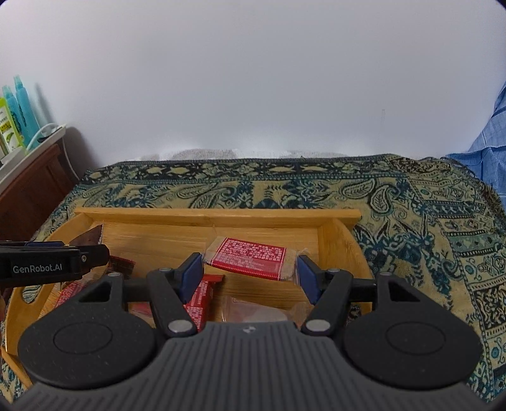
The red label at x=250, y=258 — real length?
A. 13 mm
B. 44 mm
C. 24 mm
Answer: B. 44 mm
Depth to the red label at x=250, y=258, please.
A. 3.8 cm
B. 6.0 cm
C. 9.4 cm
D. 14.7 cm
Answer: D. 14.7 cm
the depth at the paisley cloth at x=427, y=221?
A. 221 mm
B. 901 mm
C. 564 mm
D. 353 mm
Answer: A. 221 mm
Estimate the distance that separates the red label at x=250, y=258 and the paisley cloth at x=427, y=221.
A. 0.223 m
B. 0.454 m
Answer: A. 0.223 m
